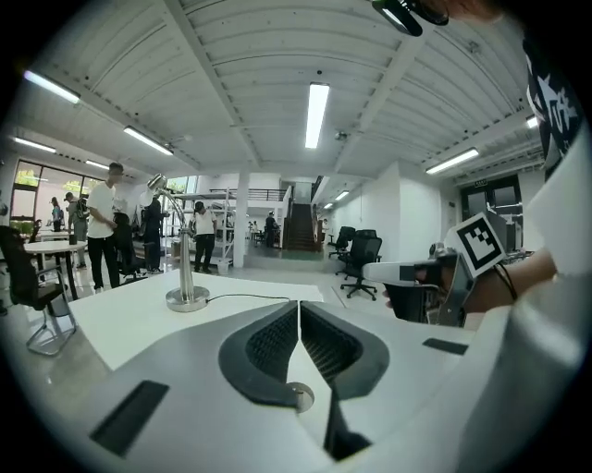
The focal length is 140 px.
* **camera-to-pixel column 406, row 125 distance:** 1.57 m
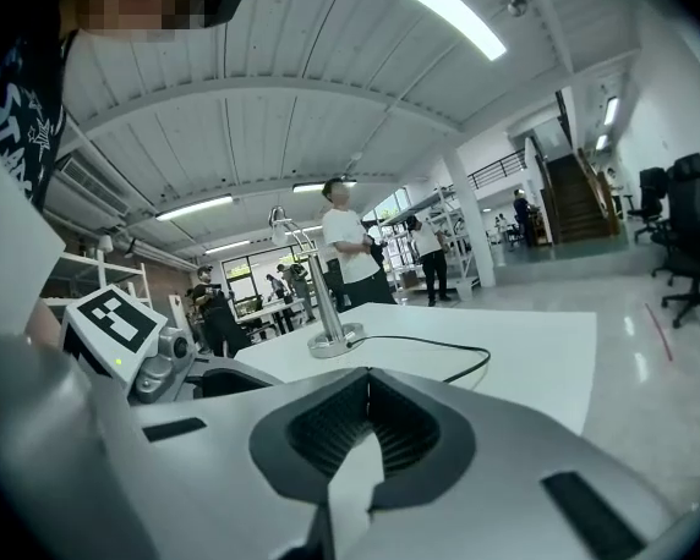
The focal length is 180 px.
* **camera-to-pixel column 499, row 268 distance:** 2.61 m
